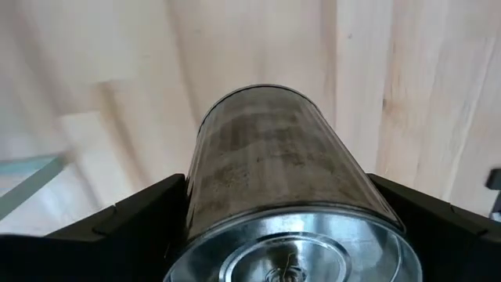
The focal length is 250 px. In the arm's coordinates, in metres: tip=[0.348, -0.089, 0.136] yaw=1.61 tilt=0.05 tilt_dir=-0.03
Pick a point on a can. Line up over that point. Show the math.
Can: pixel (273, 172)
Going straight down, the gripper lands at: (276, 187)
Error right in the picture ≈ -0.004 m
Error up in the picture ≈ 0.025 m
Picture right, in the arm's axes = (cos(yaw), sin(yaw)) = (cos(1.61), sin(1.61)) = (-0.039, 0.999)
Picture up, in the arm's axes = (-sin(yaw), cos(yaw)) = (-0.999, -0.039)
Move = error right * picture right + error up * picture up = -0.004 * (-0.039, 0.999) + 0.025 * (-0.999, -0.039) = (-0.025, -0.005) m
Goal = tip + move = (0.348, -0.089) + (-0.025, -0.005) = (0.323, -0.094) m
Distance to move = sqrt((-0.025)^2 + (-0.005)^2) = 0.025 m
Lined up before moving (within 0.02 m)? 0.025 >= 0.02, so no
